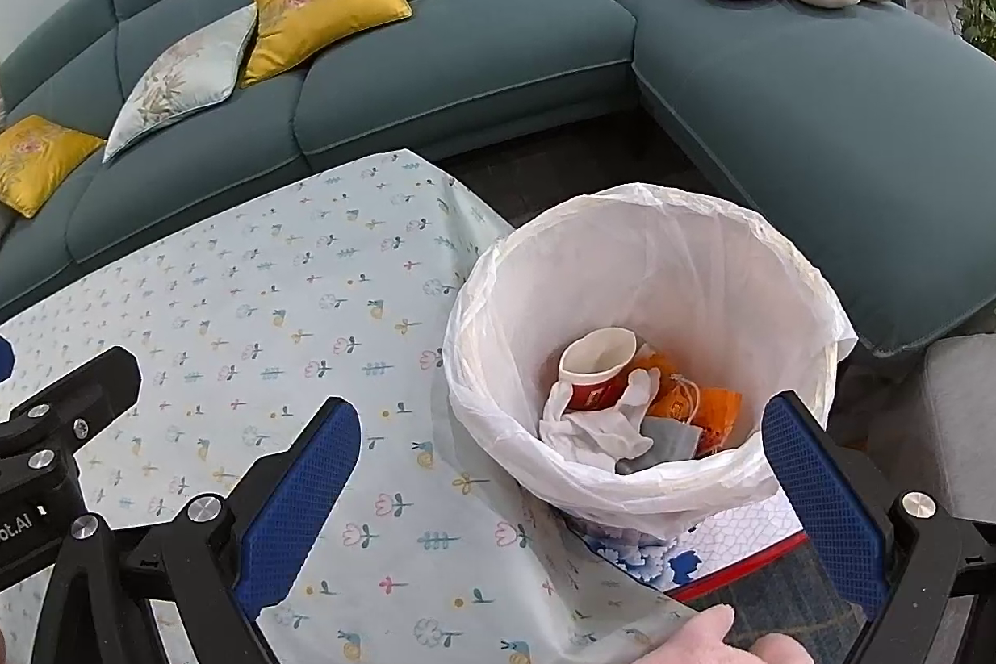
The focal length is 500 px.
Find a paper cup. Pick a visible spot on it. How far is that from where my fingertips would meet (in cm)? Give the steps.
Where the fingertips would meet: pixel (566, 401), depth ~ 12.9 cm
Paper cup: pixel (592, 363), depth ~ 46.1 cm
Ahead = object depth - fingertip depth = 46.1 - 12.9 = 33.2 cm
Right of the fingertips ~ 2.7 cm
Down from the fingertips ~ 5.7 cm
Total distance = sqrt(ahead**2 + right**2 + down**2) = sqrt(33.2**2 + 2.7**2 + 5.7**2) = 33.8 cm
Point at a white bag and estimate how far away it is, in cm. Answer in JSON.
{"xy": [682, 269], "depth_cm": 42.9}
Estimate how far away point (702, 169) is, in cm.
78.1
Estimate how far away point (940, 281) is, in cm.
42.7
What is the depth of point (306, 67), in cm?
97.2
